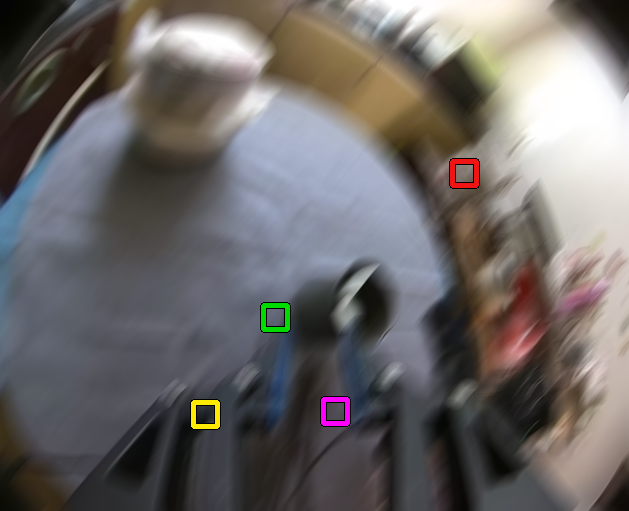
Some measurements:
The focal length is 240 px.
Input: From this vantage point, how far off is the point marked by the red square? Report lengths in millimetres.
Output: The point marked by the red square has a depth from the camera of 908 mm.
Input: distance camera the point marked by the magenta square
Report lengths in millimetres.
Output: From the lens, the point marked by the magenta square is about 284 mm away.
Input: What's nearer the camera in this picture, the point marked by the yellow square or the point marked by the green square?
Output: Looking at the point marked by the yellow square and the point marked by the green square, what sits nearer the lens is the point marked by the yellow square.
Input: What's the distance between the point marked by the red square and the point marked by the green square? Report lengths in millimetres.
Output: Straight-line distance, the point marked by the red square to the point marked by the green square: 1103 mm.
